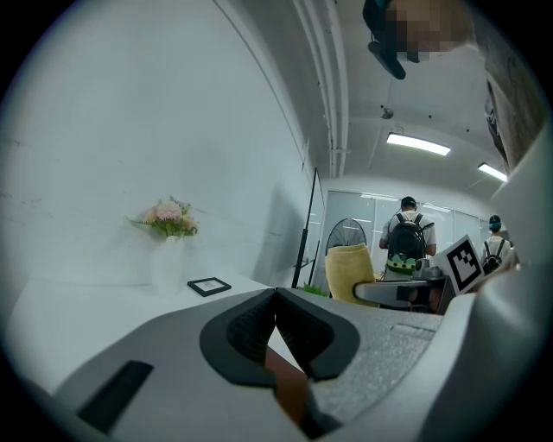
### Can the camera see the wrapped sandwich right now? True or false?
false

### At which pixel can you see the white vase, and how far away, in cm?
(168,266), 31.9 cm

